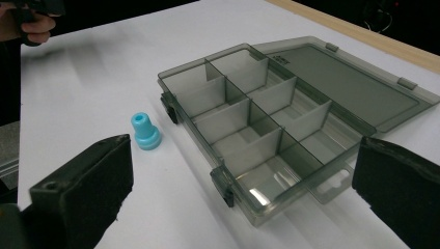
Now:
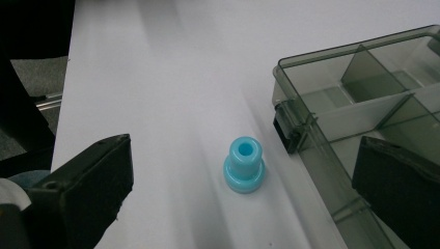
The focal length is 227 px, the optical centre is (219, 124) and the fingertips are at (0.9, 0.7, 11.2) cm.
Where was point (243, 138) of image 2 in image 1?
[138, 113]
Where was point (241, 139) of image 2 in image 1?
[137, 114]
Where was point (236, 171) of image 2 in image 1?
[138, 133]
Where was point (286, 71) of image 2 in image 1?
[164, 80]
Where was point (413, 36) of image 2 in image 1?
[235, 50]
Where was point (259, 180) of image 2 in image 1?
[157, 138]
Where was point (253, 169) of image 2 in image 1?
[148, 130]
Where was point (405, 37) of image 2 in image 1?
[230, 52]
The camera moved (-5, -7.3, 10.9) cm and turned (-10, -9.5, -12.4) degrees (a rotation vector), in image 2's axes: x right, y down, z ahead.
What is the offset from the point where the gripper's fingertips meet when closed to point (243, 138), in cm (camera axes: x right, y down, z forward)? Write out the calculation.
Same point in image 1: (138, 113)
Lens distortion: small
Without the rotation = (138, 113) rotated by (10, 9.5, 12.4) degrees = (185, 61)
Disparity in y = 61 − 138 = -77 px
Pixels from centre = 61 − 124 = -63 px
Depth = (focal length × move down − pixels from centre × move ahead) / disparity = (227 × (-7.3) − (-63) × 10.9) / (-77) = (-1657.1 − (-686.7)) / (-77) = -970.4 / (-77) = 12.6 cm
Right of the camera = (x − centre x) × depth / focal length = (243 − 219) × 12.6 / 227 = 1.3 cm
Down from the camera = (y − centre y) × depth / focal length = (138 − 124) × 12.6 / 227 = 0.8 cm
From the fingertips = (right, down, depth) − fingertips = (1.3, 0.8, 12.6) − (0.9, 0.7, 11.2) = (0.4, 0.1, 1.4) cm
If I closed now, would that point be between the fingertips? maybe
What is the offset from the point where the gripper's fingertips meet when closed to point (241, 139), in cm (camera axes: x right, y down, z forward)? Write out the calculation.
Same point in image 1: (137, 114)
Lens distortion: small
Without the rotation = (137, 114) rotated by (10, 9.5, 12.4) degrees = (184, 62)
Disparity in y = 62 − 139 = -77 px
Pixels from centre = 62 − 124 = -62 px
Depth = (focal length × move down − pixels from centre × move ahead) / disparity = (227 × (-7.3) − (-62) × 10.9) / (-77) = (-1657.1 − (-675.8)) / (-77) = -981.3 / (-77) = 12.7 cm
Right of the camera = (x − centre x) × depth / focal length = (241 − 219) × 12.7 / 227 = 1.2 cm
Down from the camera = (y − centre y) × depth / focal length = (139 − 124) × 12.7 / 227 = 0.8 cm
From the fingertips = (right, down, depth) − fingertips = (1.2, 0.8, 12.7) − (0.9, 0.7, 11.2) = (0.3, 0.1, 1.5) cm
If I closed now, would that point be between the fingertips? maybe
